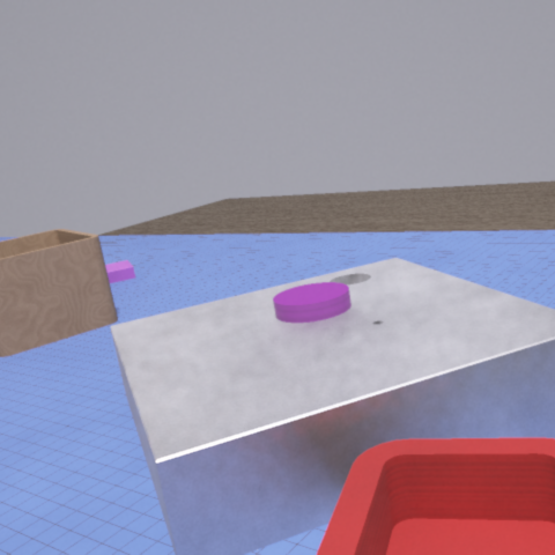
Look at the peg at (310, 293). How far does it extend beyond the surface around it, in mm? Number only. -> 8
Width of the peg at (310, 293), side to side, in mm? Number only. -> 34
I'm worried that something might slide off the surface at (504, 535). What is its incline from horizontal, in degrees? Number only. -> 0
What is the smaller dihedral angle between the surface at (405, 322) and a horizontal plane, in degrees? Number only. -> 0
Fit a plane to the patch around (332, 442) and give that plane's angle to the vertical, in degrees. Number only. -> 0
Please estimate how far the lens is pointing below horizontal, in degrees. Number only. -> 13
